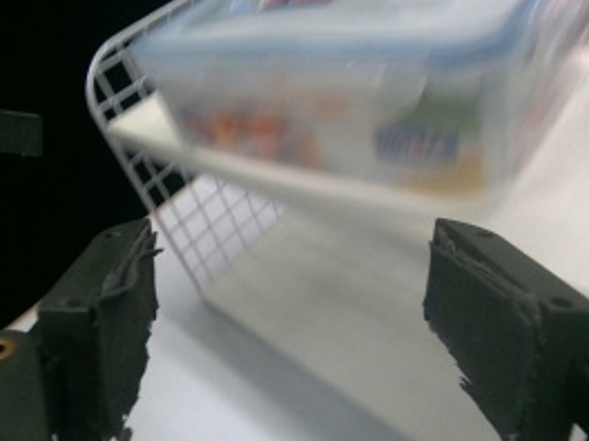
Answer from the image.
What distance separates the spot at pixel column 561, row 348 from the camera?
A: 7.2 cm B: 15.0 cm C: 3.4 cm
A: 7.2 cm

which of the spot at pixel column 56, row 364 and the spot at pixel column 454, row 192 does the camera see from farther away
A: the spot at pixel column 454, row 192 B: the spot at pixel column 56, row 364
A: the spot at pixel column 454, row 192

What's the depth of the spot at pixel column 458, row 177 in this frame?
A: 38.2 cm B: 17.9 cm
B: 17.9 cm

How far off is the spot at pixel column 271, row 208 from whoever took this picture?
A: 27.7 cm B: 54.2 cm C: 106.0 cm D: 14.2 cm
B: 54.2 cm

